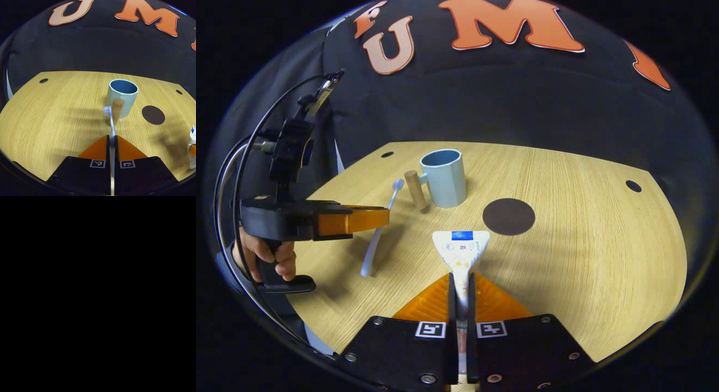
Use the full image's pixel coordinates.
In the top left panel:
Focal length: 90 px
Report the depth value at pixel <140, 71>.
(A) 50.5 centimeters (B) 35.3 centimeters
A
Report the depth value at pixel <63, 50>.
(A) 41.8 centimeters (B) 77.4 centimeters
A
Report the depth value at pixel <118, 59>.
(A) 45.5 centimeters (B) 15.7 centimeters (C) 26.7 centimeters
A
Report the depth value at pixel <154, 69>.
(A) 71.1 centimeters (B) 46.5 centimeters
B
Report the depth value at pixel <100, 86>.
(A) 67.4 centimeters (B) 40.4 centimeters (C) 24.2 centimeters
B
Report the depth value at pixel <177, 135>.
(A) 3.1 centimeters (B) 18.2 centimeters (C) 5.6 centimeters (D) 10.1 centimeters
B
